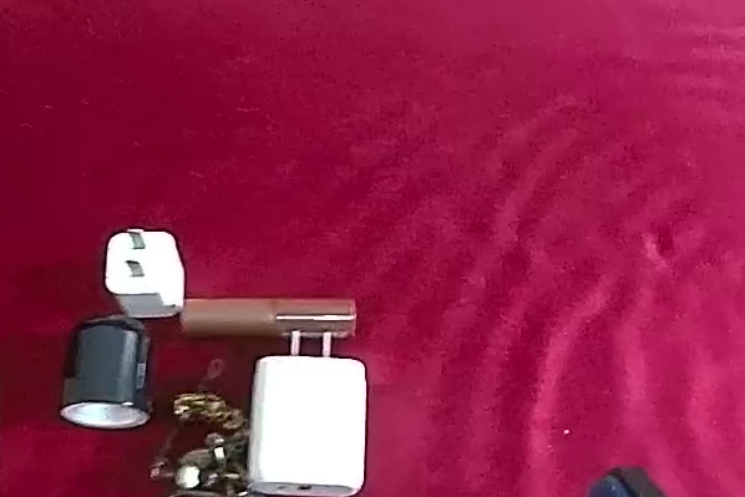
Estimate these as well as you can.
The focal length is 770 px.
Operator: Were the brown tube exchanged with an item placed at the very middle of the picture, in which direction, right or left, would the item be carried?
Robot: left
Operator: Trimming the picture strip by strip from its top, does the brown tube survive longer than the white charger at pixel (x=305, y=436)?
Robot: no
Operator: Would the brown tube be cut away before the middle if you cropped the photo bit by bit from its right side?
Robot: no
